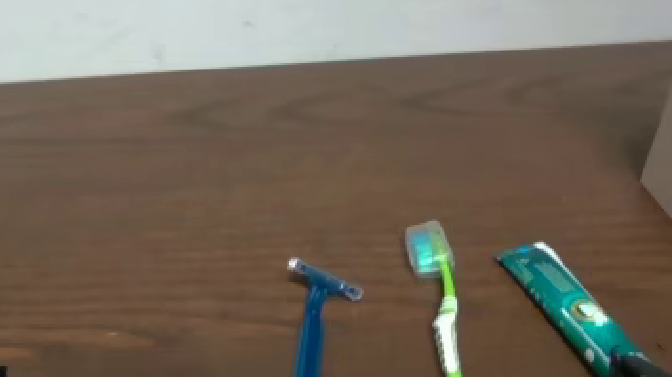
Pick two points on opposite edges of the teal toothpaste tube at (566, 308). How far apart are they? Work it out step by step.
Real size ≈ 2.6 cm
Endpoints: (550, 322), (588, 290)
Apparent size = √((588 − 550)² + (322 − 290)²) = 50 px
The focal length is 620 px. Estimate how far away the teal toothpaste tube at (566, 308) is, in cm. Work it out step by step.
Depth = focal length × real size ÷ apparent size = 620 × 2.6 ÷ 50 = 32.2 cm
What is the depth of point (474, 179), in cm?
44.1
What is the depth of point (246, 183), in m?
0.45
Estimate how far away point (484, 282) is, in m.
0.35
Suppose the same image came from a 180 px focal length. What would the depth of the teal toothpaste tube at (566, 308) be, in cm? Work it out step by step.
Depth = focal length × real size ÷ apparent size = 180 × 2.6 ÷ 50 = 9.4 cm
